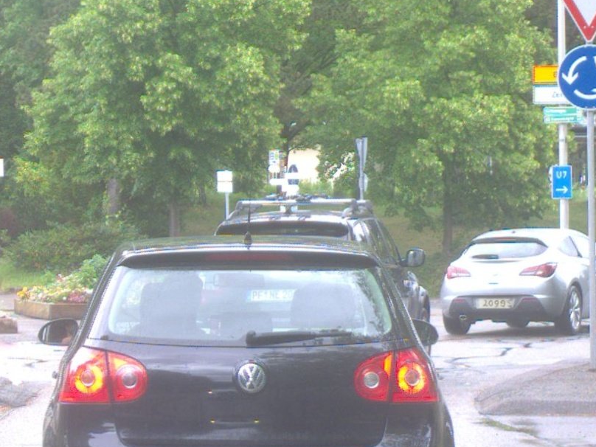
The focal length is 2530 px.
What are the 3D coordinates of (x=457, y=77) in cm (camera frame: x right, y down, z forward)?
(392, -355, 6229)

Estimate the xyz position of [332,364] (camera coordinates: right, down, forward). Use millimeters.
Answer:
(134, 546, 9862)

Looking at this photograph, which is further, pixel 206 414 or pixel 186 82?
pixel 186 82

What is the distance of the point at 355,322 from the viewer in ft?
33.7

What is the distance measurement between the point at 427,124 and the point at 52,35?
1351cm

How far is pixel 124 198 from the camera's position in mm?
67550

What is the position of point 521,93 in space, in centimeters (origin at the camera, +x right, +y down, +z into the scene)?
(528, -307, 6011)

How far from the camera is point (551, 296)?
3381cm

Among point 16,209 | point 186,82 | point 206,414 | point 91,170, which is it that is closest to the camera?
point 206,414

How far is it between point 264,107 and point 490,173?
25.7ft

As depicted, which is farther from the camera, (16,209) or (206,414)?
(16,209)

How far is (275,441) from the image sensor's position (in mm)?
9784

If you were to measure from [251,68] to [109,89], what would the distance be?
3.36 meters

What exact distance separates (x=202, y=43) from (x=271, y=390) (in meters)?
47.9

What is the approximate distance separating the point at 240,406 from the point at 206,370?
7.6 inches

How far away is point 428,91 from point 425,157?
158cm

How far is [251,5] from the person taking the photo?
56680 mm

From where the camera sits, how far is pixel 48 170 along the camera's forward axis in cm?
7124

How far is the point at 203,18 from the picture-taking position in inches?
2250

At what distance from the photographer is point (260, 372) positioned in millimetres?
9903

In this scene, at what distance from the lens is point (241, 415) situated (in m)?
9.80

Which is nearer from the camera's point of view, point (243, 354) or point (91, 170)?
point (243, 354)

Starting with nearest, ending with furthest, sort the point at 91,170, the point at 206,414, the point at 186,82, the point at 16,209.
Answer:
the point at 206,414 < the point at 186,82 < the point at 91,170 < the point at 16,209
